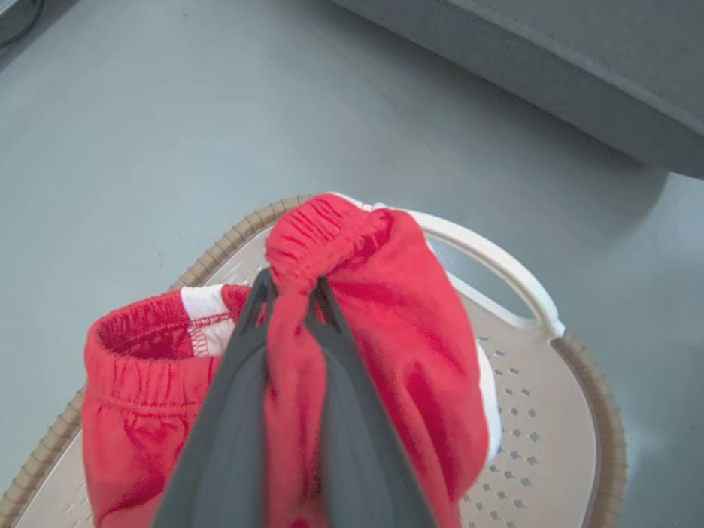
estimated depth of the clothing seen at (x=414, y=353)	8.6 centimetres
point (x=244, y=134) camera distance	38.8 centimetres
point (x=503, y=43) / the clothing seen at (x=414, y=353) distance	34.9 centimetres
point (x=503, y=43) camera distance	33.5 centimetres
direct distance point (x=45, y=366)–point (x=244, y=134)	29.7 centimetres
